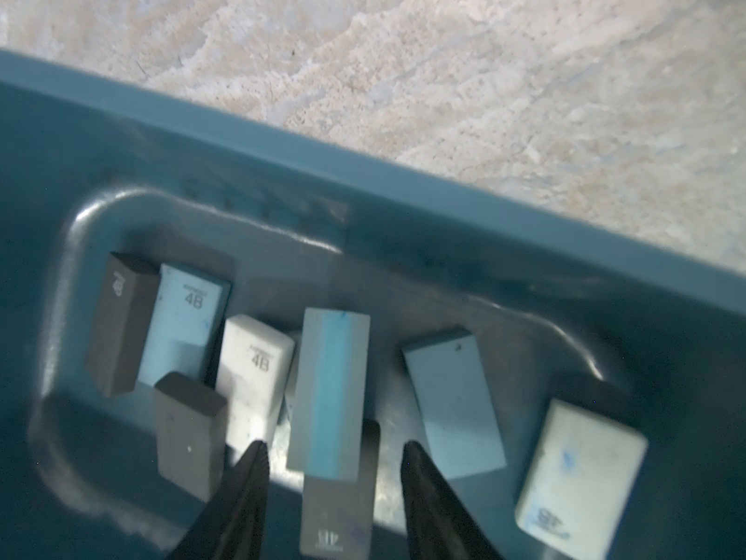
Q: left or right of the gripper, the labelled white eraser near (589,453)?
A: Right
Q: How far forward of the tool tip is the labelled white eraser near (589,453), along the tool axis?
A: 0.006 m
